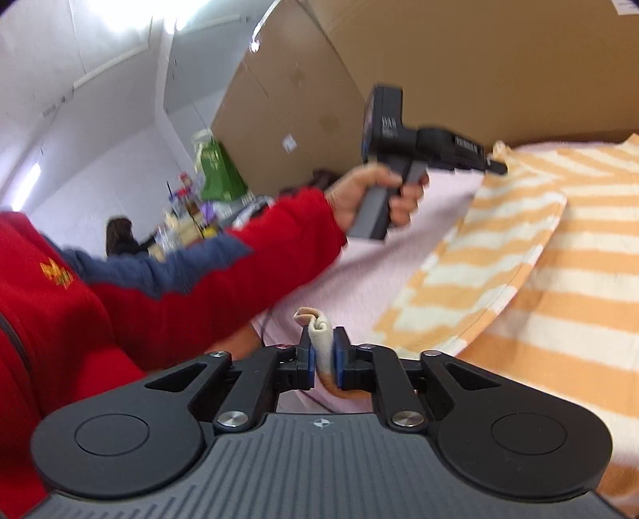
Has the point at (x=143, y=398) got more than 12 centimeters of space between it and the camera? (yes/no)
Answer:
No
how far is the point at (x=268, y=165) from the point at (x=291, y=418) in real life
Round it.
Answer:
~124 centimeters
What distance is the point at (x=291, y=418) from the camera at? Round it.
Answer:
~6 centimeters
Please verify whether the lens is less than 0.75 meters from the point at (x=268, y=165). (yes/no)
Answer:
No
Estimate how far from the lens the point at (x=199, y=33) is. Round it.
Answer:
~136 centimeters
